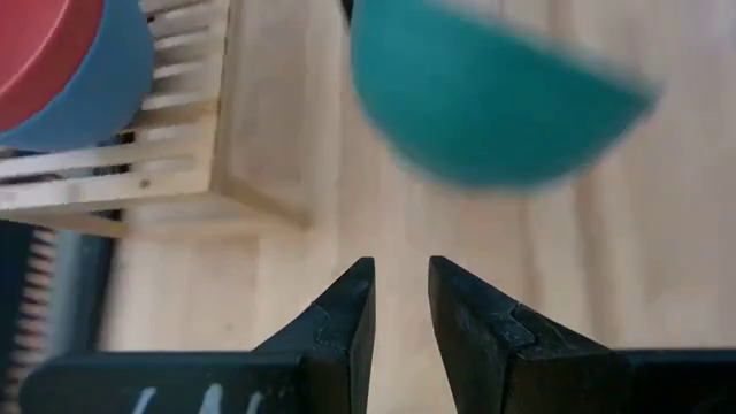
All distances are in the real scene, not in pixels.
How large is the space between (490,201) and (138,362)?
36.5cm

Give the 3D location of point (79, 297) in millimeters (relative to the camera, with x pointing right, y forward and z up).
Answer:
(-355, 448, -105)

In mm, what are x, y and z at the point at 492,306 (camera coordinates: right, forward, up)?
(23, 72, -18)

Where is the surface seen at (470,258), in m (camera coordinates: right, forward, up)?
(0.097, 0.363, -0.046)

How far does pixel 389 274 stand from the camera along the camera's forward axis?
1.247ft

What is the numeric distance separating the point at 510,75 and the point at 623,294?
0.288 meters

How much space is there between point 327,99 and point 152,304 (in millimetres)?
324

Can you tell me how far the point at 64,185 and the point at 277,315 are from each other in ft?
0.732

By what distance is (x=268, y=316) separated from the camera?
0.403 meters

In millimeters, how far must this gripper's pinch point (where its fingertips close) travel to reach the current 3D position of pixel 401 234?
277

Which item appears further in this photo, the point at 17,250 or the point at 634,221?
the point at 17,250

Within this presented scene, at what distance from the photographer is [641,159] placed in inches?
13.55

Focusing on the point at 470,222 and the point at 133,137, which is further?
the point at 470,222

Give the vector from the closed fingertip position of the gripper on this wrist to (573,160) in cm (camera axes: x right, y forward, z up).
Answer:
(7.2, 4.1, 4.0)

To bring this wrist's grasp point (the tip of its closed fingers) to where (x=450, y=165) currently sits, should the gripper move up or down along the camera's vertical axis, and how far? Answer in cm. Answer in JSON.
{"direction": "up", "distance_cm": 3.9}

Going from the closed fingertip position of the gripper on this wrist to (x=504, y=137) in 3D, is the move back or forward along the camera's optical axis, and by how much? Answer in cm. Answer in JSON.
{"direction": "forward", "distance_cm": 3.3}

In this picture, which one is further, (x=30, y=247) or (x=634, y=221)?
(x=30, y=247)

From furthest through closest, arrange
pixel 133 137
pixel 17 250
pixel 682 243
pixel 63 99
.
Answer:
pixel 17 250
pixel 682 243
pixel 133 137
pixel 63 99

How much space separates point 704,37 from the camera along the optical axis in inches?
13.94

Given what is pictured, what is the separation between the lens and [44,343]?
1.448 feet

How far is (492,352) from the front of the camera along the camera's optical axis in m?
0.063

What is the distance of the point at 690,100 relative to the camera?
1.132 feet

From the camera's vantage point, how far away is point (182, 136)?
272mm

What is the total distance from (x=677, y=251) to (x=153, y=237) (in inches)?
22.04

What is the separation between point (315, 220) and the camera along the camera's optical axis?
0.413m

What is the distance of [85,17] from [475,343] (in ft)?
0.843

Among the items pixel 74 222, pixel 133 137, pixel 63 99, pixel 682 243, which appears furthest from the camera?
pixel 74 222
